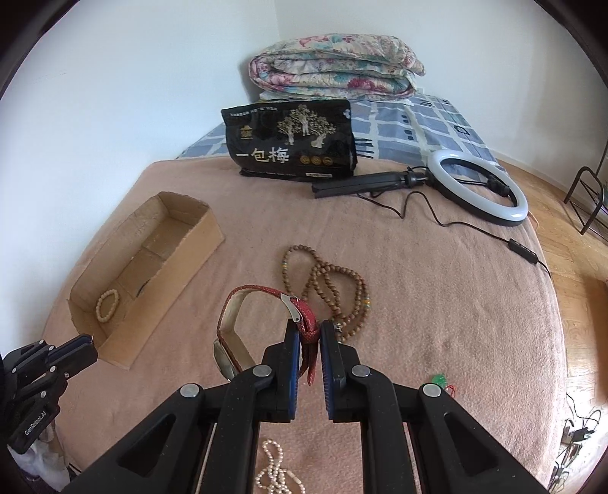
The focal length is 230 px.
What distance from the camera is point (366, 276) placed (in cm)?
28.1

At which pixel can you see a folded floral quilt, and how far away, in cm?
[334, 68], 71.4 cm

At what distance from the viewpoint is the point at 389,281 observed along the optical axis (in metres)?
0.273

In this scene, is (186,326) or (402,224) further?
(402,224)

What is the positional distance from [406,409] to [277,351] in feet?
0.188

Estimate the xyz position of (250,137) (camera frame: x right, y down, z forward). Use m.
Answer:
(-0.101, -0.229, 0.372)

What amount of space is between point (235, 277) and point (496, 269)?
377 millimetres

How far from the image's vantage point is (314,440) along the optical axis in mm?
176

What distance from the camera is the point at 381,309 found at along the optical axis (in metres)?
0.251

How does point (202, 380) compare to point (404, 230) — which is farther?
point (404, 230)

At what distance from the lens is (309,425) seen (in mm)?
186

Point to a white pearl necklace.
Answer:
(272, 471)

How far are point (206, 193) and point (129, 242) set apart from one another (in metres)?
0.182

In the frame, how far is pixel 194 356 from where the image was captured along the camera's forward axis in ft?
0.772

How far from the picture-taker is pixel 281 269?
299 millimetres

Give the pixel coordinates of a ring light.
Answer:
(480, 186)

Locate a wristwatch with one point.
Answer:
(262, 295)

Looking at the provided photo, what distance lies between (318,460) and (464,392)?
16.6 centimetres

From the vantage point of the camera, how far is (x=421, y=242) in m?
0.304

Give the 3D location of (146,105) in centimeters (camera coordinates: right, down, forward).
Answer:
(-46.5, -46.4, 44.4)

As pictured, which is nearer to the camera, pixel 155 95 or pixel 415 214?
pixel 415 214
